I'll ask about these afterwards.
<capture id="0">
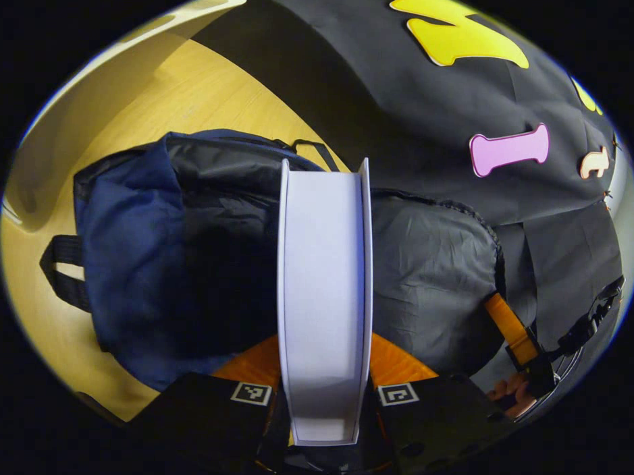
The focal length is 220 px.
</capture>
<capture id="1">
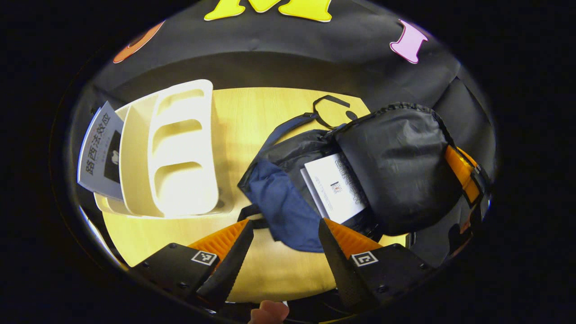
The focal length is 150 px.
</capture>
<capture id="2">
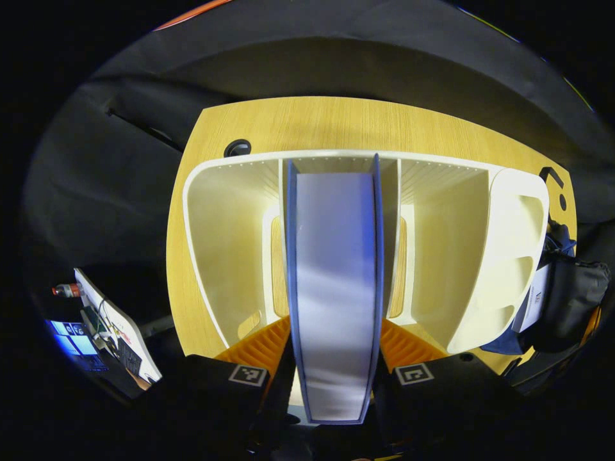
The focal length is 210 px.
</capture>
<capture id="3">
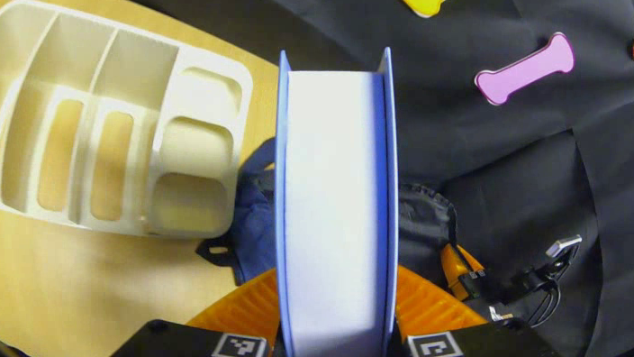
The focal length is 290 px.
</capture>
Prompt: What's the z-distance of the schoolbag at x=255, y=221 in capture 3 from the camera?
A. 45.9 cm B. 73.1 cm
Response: A

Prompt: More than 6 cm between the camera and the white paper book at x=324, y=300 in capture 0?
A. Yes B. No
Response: A

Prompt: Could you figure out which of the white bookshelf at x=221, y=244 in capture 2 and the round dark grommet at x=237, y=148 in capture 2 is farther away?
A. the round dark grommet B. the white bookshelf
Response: A

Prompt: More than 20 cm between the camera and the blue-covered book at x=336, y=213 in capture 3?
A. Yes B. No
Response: B

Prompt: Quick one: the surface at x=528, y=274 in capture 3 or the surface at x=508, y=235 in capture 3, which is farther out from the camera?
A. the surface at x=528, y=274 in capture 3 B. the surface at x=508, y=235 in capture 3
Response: B

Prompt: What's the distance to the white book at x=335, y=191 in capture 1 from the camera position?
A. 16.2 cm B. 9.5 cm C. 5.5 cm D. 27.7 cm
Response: D

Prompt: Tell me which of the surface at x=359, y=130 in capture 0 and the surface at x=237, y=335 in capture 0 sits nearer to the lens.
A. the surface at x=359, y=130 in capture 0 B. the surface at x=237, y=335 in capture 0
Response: B

